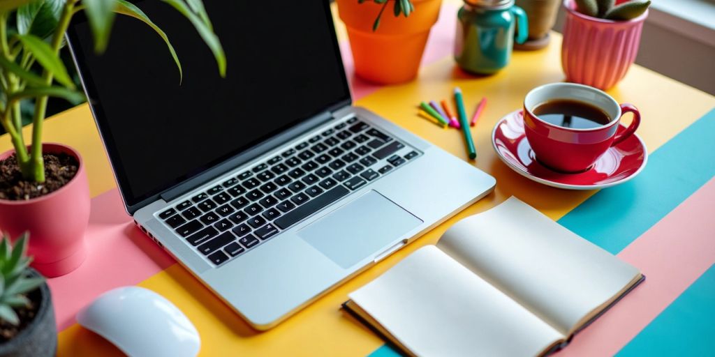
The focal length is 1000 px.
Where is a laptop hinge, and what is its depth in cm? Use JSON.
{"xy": [246, 156], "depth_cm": 101.8}
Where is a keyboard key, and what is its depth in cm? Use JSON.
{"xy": [310, 207], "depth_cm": 96.2}
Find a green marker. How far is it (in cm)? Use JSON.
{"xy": [464, 123], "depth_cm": 109.1}
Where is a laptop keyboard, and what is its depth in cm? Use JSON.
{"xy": [285, 190], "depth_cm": 98.1}
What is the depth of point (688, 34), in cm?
145.6
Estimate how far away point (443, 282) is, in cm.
88.1
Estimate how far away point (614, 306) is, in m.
0.877
